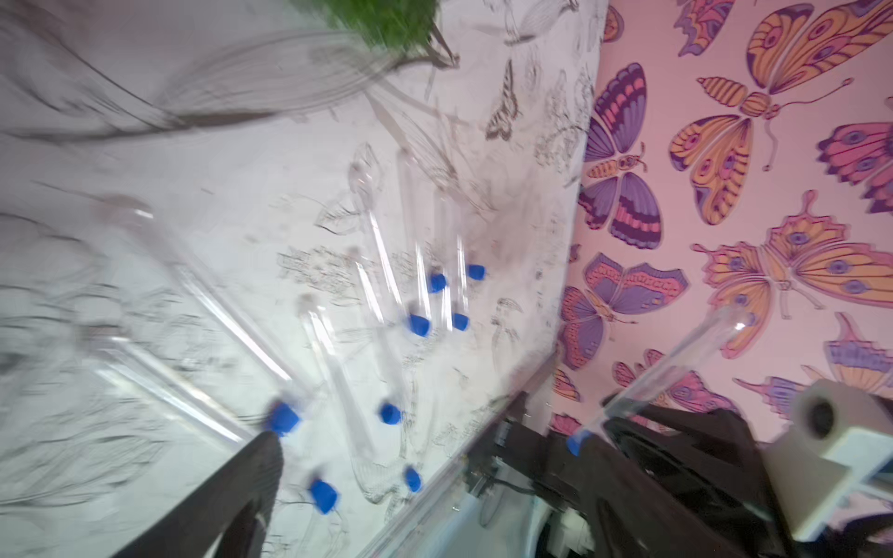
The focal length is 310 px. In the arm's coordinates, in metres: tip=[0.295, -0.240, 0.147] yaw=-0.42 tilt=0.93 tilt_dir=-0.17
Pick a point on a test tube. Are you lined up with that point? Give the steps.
Test tube: pixel (314, 316)
Going straight down, the gripper lands at: (240, 328)
Error right in the image ≈ 0.045 m
Error up in the image ≈ -0.008 m (measured parallel to the ground, though from here the point appears above the landing spot)
Image right, in the arm's axes = (cos(yaw), sin(yaw)) = (cos(-0.42), sin(-0.42)) = (0.913, -0.408)
Image up, in the arm's axes = (-sin(yaw), cos(yaw)) = (0.408, 0.913)
Move = error right × image right + error up × image up = 0.045 × (0.913, -0.408) + (-0.008) × (0.408, 0.913) = (0.038, -0.026) m
Goal = tip + move = (0.295, -0.240) + (0.038, -0.026) = (0.333, -0.266) m
Length of the move = √(0.038² + (-0.026)²) = 0.046 m
Lined up (within 0.02 m)? 0.046 ≥ 0.02, so no
